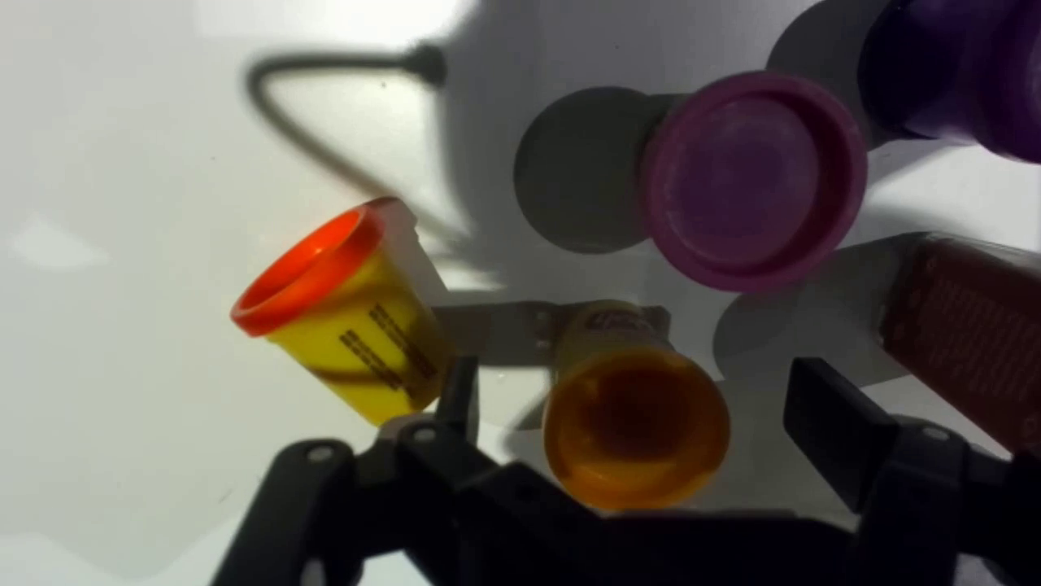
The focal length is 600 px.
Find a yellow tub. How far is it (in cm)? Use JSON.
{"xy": [350, 325], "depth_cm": 16.7}
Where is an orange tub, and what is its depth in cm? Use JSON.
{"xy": [633, 419], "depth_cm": 16.8}
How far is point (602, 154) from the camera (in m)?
0.190
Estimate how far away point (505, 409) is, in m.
0.225
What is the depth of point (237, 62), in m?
0.179
